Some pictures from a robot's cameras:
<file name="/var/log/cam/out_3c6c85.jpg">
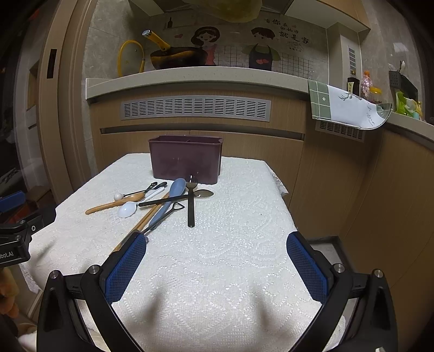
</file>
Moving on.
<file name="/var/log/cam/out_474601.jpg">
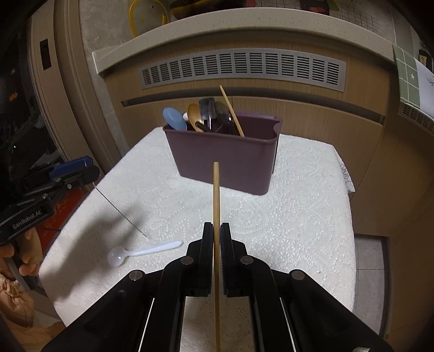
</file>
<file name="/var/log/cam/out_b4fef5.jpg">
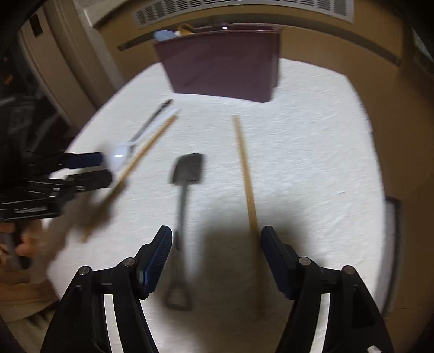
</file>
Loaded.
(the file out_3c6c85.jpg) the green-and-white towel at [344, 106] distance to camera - 17 in
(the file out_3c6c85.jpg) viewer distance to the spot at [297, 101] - 20 in
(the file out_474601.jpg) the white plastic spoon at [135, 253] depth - 8 in
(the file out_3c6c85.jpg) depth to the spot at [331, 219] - 28 in
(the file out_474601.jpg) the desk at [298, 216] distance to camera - 9 in
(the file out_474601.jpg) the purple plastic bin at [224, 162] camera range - 10 in
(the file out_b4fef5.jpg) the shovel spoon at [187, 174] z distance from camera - 6 in
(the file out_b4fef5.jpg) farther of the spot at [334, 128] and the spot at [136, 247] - The spot at [334, 128]
